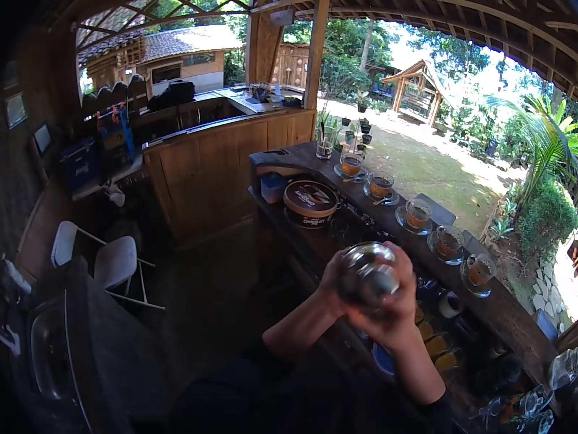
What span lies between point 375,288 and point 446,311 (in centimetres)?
59.1

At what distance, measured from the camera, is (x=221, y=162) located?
4.787 ft

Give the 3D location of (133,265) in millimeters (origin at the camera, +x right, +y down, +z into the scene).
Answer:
(-975, 290, 1111)

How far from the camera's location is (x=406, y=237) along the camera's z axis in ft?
2.026

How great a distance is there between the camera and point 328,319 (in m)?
0.327

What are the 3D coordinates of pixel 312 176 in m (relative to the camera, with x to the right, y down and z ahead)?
(0.113, -0.198, 1.069)

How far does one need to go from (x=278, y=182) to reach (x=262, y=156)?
5.82 inches

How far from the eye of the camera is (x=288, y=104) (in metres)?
1.660

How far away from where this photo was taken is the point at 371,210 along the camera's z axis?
0.696 meters

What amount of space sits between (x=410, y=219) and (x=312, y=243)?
14.10 inches

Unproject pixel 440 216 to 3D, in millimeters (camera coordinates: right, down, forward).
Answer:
(898, -7, 1106)

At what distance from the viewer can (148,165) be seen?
1177 mm

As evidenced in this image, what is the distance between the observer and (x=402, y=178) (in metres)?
3.634

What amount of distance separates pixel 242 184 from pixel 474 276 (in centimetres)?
158.7

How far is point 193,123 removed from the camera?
2.357 metres

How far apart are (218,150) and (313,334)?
4.415ft

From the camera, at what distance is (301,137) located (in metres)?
1.759
